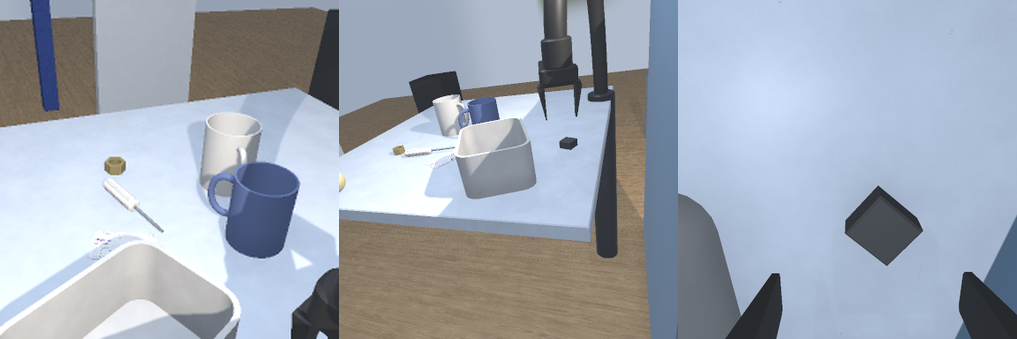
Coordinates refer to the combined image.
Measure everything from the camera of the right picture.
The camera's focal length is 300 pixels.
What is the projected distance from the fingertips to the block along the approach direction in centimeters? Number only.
5.3
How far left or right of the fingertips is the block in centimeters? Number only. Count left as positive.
-1.1
